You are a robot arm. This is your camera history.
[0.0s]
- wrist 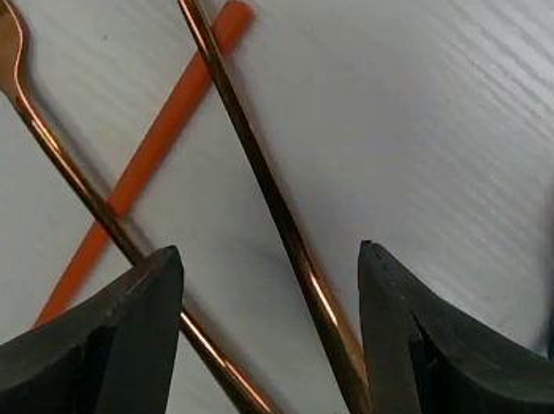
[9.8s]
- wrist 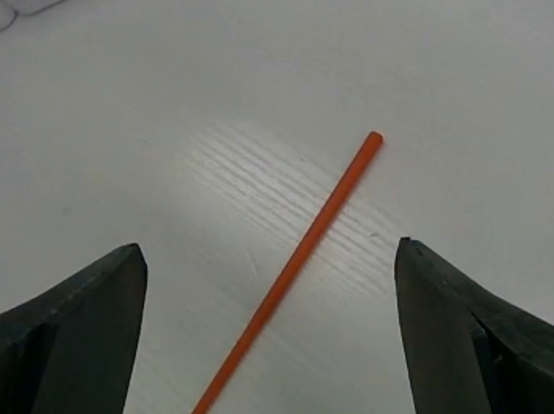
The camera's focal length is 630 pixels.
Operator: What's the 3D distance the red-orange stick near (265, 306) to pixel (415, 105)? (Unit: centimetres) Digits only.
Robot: 11.9
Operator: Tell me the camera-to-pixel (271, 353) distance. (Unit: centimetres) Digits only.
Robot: 28.3
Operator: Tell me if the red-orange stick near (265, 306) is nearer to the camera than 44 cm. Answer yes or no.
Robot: yes
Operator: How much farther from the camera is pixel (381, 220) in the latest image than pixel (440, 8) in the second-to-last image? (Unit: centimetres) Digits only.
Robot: 13.5
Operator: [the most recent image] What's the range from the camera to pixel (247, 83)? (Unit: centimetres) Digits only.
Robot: 31.9
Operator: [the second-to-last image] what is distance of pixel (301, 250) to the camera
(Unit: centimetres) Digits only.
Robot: 17.5
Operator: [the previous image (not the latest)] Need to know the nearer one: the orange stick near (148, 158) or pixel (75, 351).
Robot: pixel (75, 351)
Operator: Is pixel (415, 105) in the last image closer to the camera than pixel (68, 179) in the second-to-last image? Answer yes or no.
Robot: no
